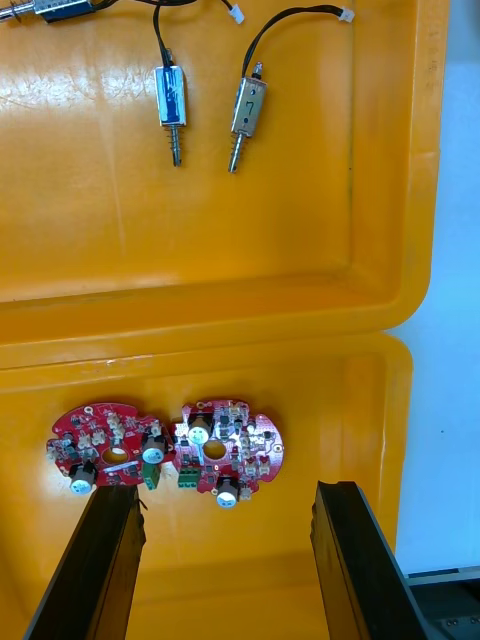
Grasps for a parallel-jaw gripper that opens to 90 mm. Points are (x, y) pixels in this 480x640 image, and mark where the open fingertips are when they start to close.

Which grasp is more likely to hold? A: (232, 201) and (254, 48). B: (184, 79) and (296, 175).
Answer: A

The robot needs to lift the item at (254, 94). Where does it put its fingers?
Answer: [[212, 122], [271, 135]]

